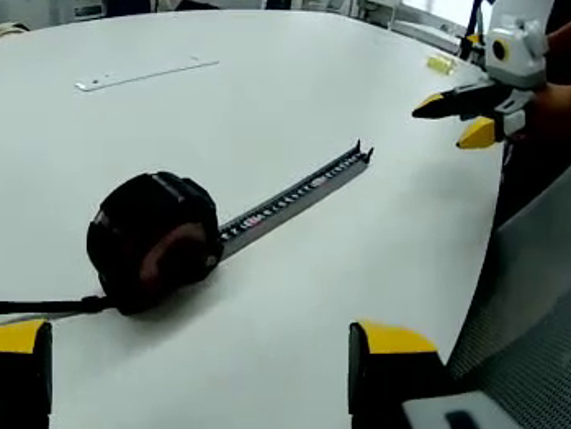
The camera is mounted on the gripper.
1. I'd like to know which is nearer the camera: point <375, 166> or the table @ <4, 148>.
table @ <4, 148>
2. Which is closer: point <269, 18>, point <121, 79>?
point <121, 79>
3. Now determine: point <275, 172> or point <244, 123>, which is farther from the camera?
point <244, 123>
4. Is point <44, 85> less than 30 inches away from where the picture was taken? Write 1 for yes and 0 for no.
1
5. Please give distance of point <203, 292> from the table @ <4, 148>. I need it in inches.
11.8
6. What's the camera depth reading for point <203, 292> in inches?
9.4
